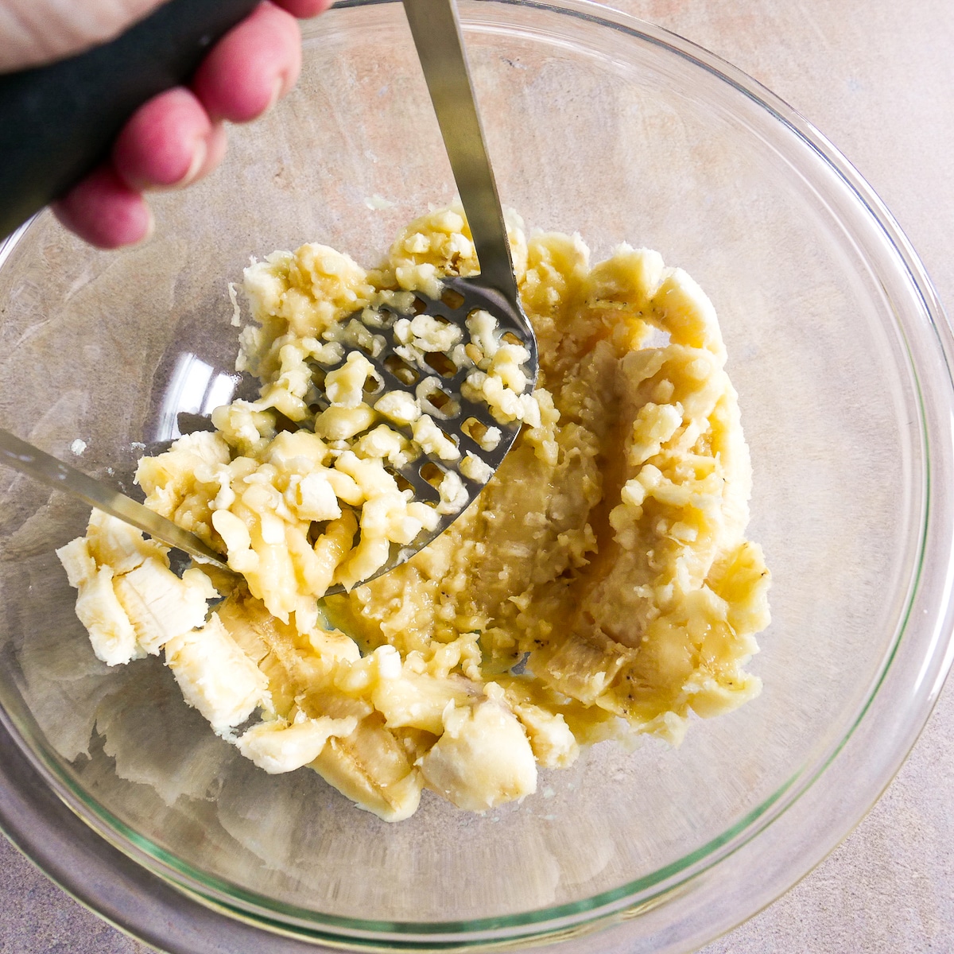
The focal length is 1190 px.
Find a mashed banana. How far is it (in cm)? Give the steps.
Position in the image: (498, 587)
Edge pixels: (92, 639), (746, 453)
Apparent size = √((746 - 92)² + (639 - 453)²) = 680 px
True size ≈ 16.0 cm
Distance from the camera = focal length × true size / apparent size = 1190 × 16.0 / 680 = 28.0 cm
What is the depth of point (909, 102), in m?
0.375
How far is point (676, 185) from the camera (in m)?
0.311
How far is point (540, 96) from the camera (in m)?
0.312
